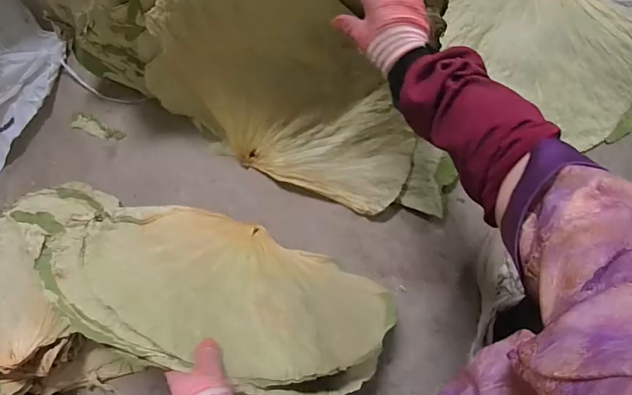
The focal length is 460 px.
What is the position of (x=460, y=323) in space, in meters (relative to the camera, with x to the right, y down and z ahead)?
(0.230, 0.196, 0.675)

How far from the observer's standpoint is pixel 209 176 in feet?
2.35

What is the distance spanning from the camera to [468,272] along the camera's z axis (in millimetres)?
667

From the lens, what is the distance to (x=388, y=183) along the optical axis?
670 mm

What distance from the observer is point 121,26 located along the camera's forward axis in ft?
1.84

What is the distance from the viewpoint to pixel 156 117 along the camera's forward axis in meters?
0.72

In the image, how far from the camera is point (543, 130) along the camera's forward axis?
34.9cm

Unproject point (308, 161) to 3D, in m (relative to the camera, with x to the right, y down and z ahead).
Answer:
(-0.012, -0.053, 0.692)

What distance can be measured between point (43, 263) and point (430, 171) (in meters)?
0.56

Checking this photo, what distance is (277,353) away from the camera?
50.0cm

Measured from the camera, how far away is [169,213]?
640mm

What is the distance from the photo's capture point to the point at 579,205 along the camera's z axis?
0.27 m

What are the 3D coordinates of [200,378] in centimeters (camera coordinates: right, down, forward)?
(-11.0, 18.8, 43.5)

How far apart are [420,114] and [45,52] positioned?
69.6 cm

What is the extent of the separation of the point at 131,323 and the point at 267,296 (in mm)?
172

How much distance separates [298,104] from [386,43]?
199mm
